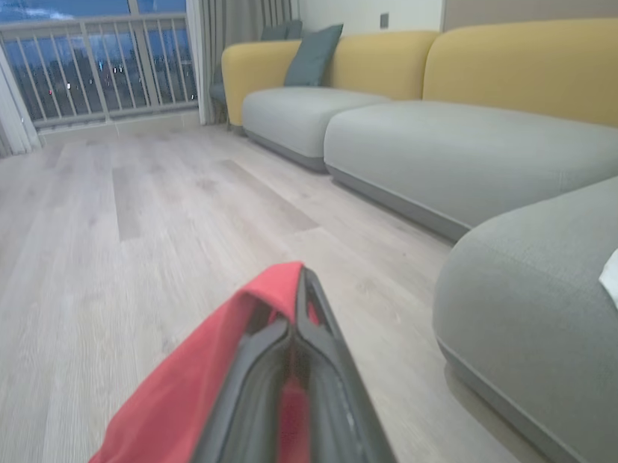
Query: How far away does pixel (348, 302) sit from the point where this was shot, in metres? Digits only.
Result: 1.03
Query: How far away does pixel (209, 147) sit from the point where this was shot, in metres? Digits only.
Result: 2.84
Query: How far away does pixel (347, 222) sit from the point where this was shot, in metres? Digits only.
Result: 1.49
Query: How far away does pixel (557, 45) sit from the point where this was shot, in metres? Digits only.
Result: 1.37
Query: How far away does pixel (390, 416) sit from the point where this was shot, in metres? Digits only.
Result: 0.71
